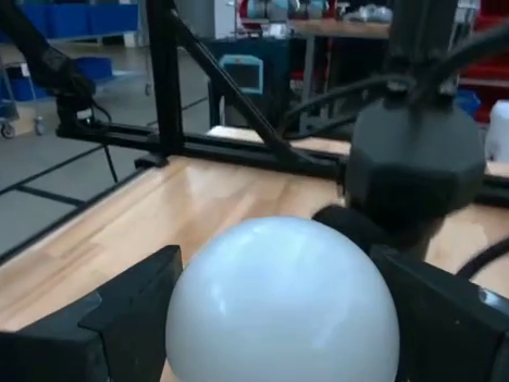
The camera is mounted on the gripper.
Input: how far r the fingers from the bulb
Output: 0.035 metres
